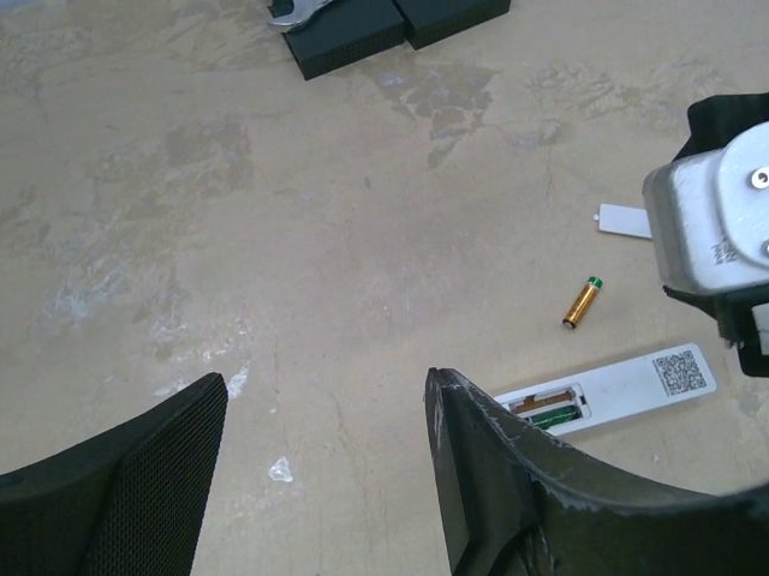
left/right shift for the gold battery - 182 millimetres to the right.
the gold battery distance along gripper axis - 178 millimetres.
